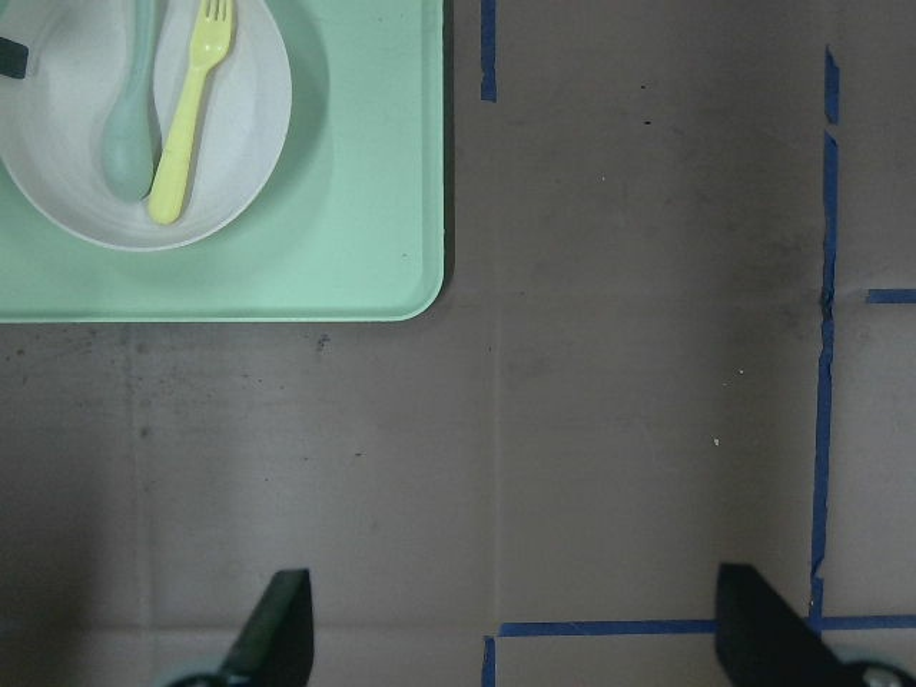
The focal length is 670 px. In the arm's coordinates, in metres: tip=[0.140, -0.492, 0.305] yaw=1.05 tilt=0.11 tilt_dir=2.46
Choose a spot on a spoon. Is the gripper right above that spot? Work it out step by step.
Spoon: pixel (129, 142)
Going straight down, the gripper lands at: (473, 425)
Offset right in the image ≈ -0.223 m
Offset up in the image ≈ 0.195 m
Image right, in the arm's axes = (cos(yaw), sin(yaw)) = (cos(1.05), sin(1.05)) = (0.498, 0.867)
Image up, in the arm's axes = (-sin(yaw), cos(yaw)) = (-0.867, 0.498)
Move = offset right * image right + offset up * image up = -0.223 * (0.498, 0.867) + 0.195 * (-0.867, 0.498) = (-0.280, -0.096) m
Target = tip + move = (0.140, -0.492) + (-0.280, -0.096) = (-0.140, -0.588) m
Length of the move = sqrt((-0.280)^2 + (-0.096)^2) = 0.296 m
Lined up (within 0.02 m)? 0.296 >= 0.02, so no
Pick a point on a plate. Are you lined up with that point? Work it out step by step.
Plate: pixel (55, 110)
Going straight down, the gripper lands at: (473, 425)
Offset right in the image ≈ -0.273 m
Offset up in the image ≈ 0.216 m
Image right, in the arm's axes = (cos(yaw), sin(yaw)) = (cos(1.05), sin(1.05)) = (0.498, 0.867)
Image up, in the arm's axes = (-sin(yaw), cos(yaw)) = (-0.867, 0.498)
Move = offset right * image right + offset up * image up = -0.273 * (0.498, 0.867) + 0.216 * (-0.867, 0.498) = (-0.323, -0.129) m
Target = tip + move = (0.140, -0.492) + (-0.323, -0.129) = (-0.183, -0.621) m
Length of the move = sqrt((-0.323)^2 + (-0.129)^2) = 0.348 m
Lined up (within 0.02 m)? 0.348 >= 0.02, so no
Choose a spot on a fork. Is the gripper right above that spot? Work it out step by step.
Fork: pixel (211, 39)
Going straight down, the gripper lands at: (473, 425)
Offset right in the image ≈ -0.167 m
Offset up in the image ≈ 0.258 m
Image right, in the arm's axes = (cos(yaw), sin(yaw)) = (cos(1.05), sin(1.05)) = (0.498, 0.867)
Image up, in the arm's axes = (-sin(yaw), cos(yaw)) = (-0.867, 0.498)
Move = offset right * image right + offset up * image up = -0.167 * (0.498, 0.867) + 0.258 * (-0.867, 0.498) = (-0.307, -0.016) m
Target = tip + move = (0.140, -0.492) + (-0.307, -0.016) = (-0.167, -0.508) m
Length of the move = sqrt((-0.307)^2 + (-0.016)^2) = 0.307 m
Lined up (within 0.02 m)? 0.307 >= 0.02, so no
